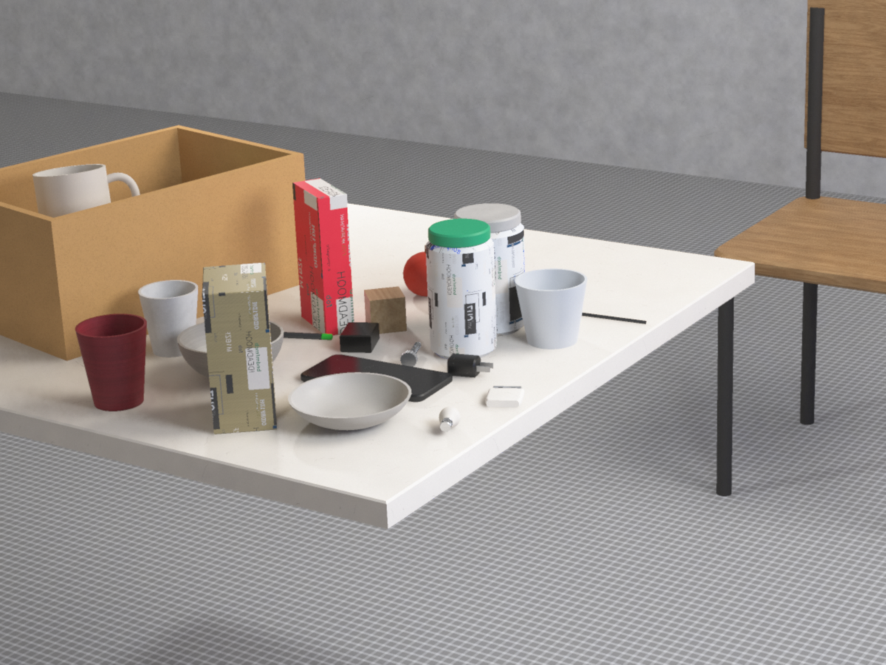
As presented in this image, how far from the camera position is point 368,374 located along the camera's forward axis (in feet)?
6.809

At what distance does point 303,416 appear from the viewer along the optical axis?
78.16 inches

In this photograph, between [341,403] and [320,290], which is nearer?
[341,403]

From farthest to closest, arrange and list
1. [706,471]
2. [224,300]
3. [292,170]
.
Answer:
[706,471] > [292,170] > [224,300]

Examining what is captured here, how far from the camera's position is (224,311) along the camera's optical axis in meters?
1.960

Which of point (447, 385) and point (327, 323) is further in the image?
point (327, 323)

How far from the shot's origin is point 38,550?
336.2cm

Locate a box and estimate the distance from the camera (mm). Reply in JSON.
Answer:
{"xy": [238, 348], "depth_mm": 1974}

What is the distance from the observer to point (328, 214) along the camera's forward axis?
2.229m

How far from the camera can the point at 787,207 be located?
355.5cm

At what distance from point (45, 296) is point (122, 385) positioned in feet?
0.740

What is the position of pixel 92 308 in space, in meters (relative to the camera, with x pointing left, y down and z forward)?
(0.412, -0.028, 2.243)

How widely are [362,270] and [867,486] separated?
1.350 metres

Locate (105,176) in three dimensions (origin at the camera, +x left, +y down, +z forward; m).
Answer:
(0.414, -0.192, 2.346)

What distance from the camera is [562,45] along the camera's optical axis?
564.6 centimetres

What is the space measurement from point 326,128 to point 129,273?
157.60 inches

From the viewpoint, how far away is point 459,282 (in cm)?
214.5

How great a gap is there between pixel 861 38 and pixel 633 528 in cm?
98.2
